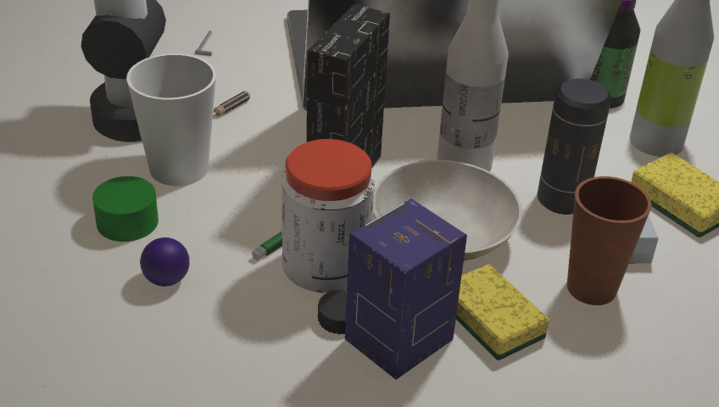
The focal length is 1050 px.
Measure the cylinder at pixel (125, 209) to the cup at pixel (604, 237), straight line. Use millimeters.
443

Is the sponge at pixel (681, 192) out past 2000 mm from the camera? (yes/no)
no

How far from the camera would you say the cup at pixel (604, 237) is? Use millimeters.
909

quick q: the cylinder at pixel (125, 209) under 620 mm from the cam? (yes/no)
no

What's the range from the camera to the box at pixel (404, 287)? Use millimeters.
820

